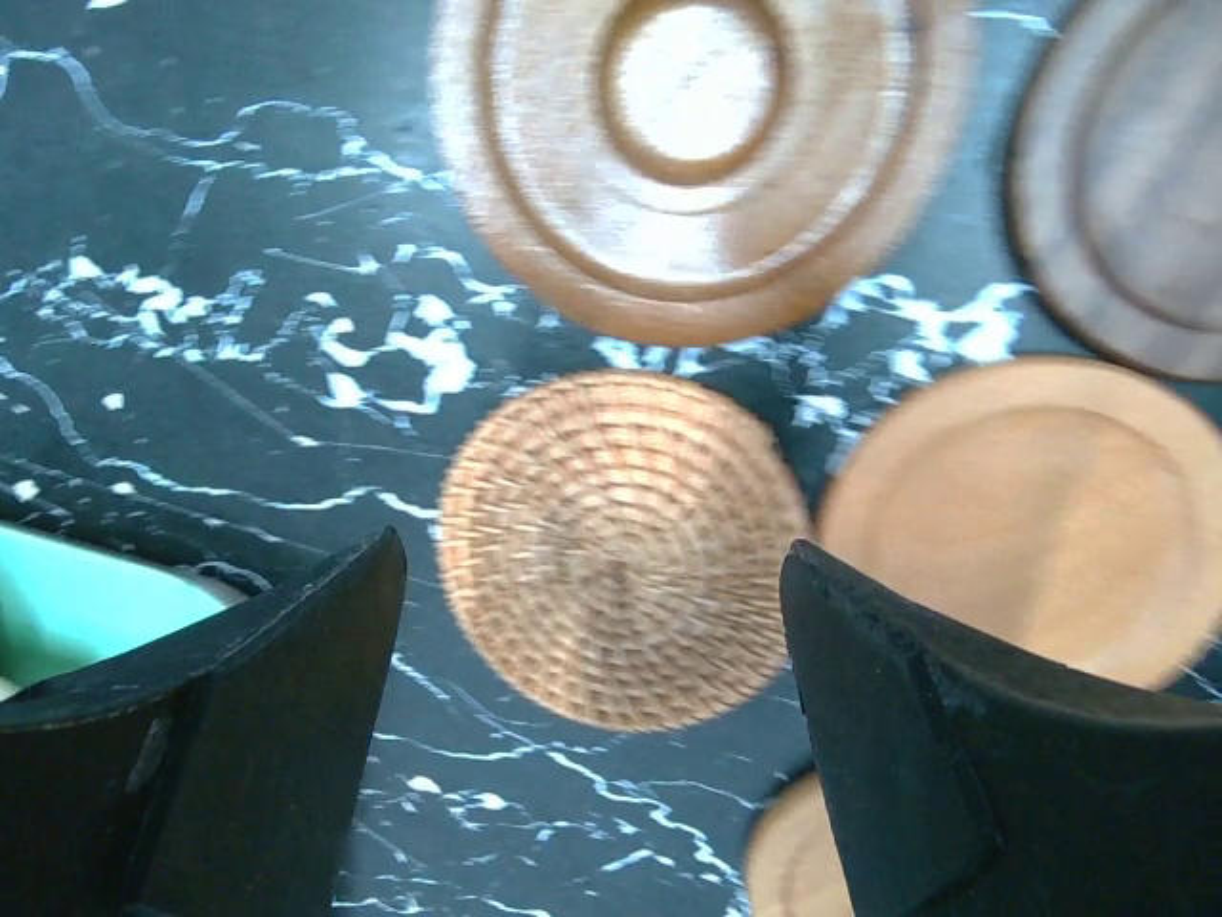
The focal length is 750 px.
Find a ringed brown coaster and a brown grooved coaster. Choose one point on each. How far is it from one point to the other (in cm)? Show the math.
Ringed brown coaster: pixel (684, 167), depth: about 15.9 cm
Brown grooved coaster: pixel (1117, 138), depth: about 14.3 cm
Offset in the image plane: about 8.2 cm
Depth offset = 15.9 - 14.3 = 1.6 cm
Straight-line distance = sqrt(offset in the image plane^2 + depth offset^2) = sqrt(8.2^2 + 1.6^2) = 8.4 cm
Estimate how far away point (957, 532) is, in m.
0.171
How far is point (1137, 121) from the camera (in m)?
0.142
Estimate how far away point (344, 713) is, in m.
0.117
